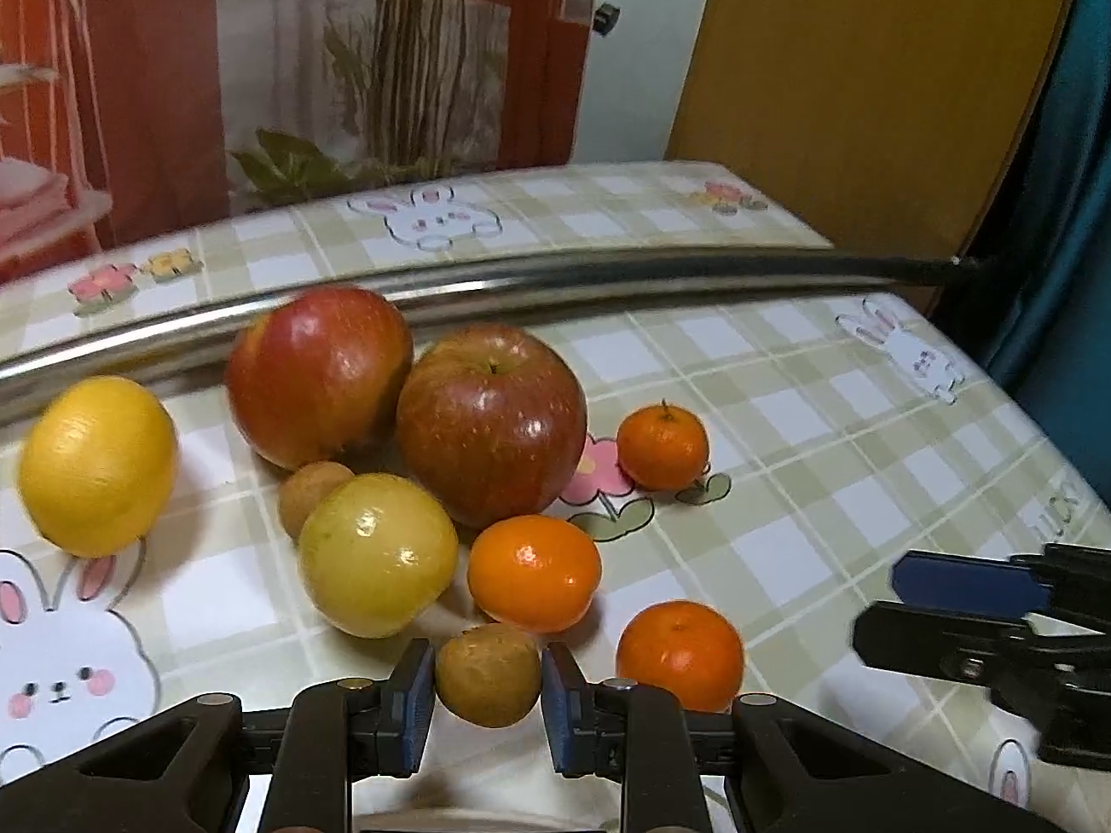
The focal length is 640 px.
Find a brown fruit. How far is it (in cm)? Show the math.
Pixel: (488, 672)
Edges: (488, 624), (488, 727)
Apparent size = 727 - 624 = 103 px
Real size ≈ 2.4 cm
Depth = focal length × real size / apparent size = 640 × 2.4 / 103 = 14.9 cm
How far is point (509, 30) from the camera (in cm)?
50.3
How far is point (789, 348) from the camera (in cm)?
32.1
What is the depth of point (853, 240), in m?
0.49
